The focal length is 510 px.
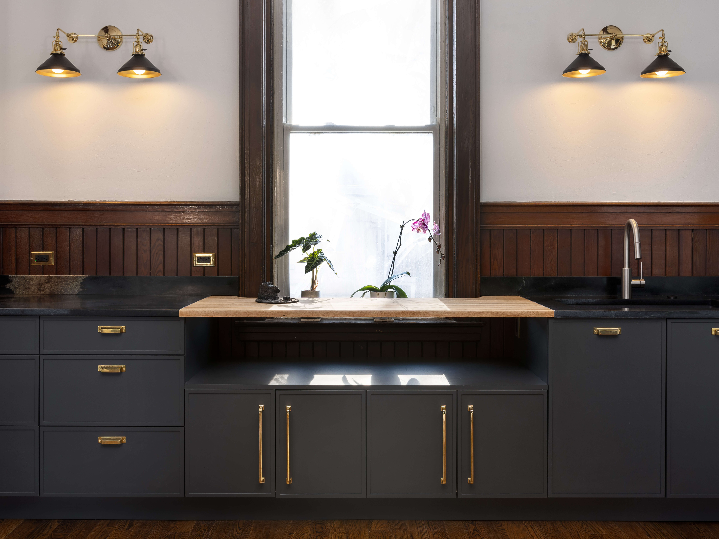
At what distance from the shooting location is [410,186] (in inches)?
109

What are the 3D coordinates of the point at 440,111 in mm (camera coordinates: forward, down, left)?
(2744, -858, -436)

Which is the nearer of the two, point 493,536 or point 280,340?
point 493,536

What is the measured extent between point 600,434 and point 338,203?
1.69 metres

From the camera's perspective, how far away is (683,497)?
2177 mm

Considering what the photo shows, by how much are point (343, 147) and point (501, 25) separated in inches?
41.0

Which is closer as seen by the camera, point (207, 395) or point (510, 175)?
point (207, 395)

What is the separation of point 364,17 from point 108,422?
2365 mm

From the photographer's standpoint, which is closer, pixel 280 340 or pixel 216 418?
pixel 216 418

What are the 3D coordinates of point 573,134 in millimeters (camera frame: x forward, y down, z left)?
(2693, -721, -1139)

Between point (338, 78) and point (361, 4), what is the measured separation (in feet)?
1.34

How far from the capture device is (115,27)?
2688 millimetres

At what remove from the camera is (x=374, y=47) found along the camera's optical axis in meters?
2.74

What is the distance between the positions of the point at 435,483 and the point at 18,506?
6.06 feet

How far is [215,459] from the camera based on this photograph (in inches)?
85.7

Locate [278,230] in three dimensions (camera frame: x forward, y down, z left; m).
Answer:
(2.80, -0.22, 0.44)

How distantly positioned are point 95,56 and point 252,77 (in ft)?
2.86

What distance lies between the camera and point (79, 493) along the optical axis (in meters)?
2.19

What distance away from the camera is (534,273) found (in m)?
2.73

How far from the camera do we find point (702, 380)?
215 cm

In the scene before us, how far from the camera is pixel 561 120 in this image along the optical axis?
2689 mm
